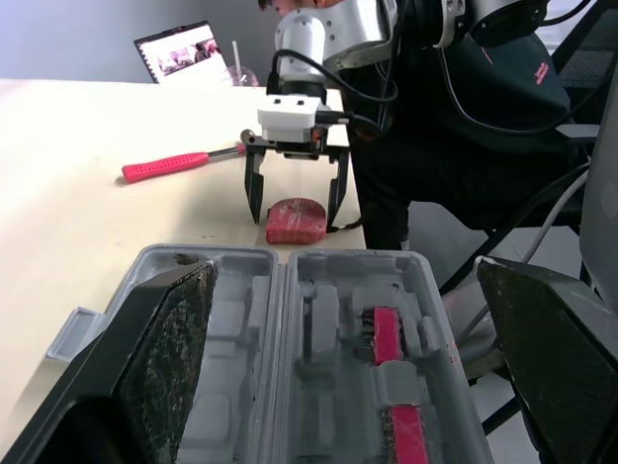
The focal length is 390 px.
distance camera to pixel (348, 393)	240mm
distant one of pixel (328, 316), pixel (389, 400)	pixel (328, 316)
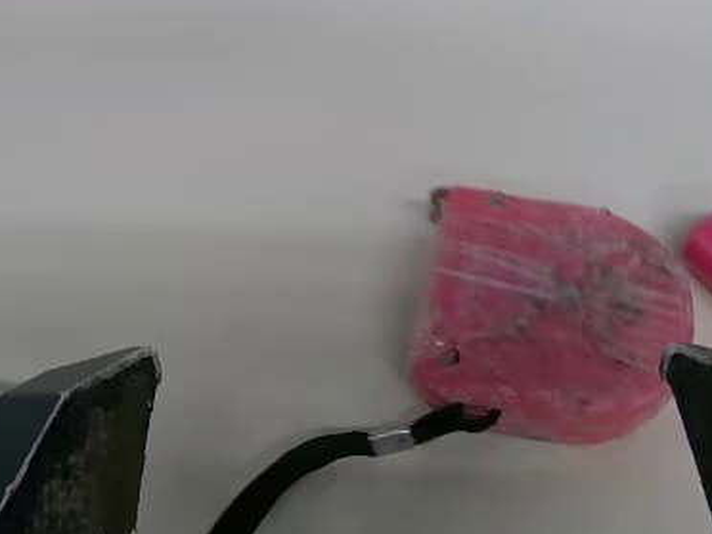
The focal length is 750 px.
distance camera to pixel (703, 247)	187mm
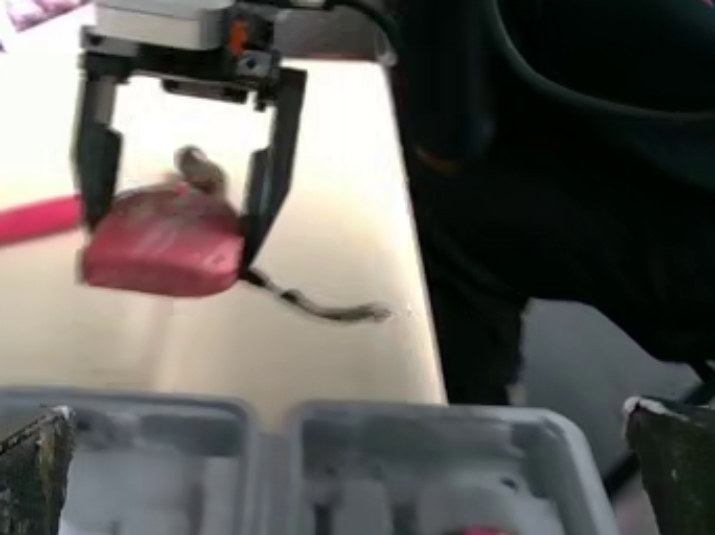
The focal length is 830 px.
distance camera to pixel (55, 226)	453mm
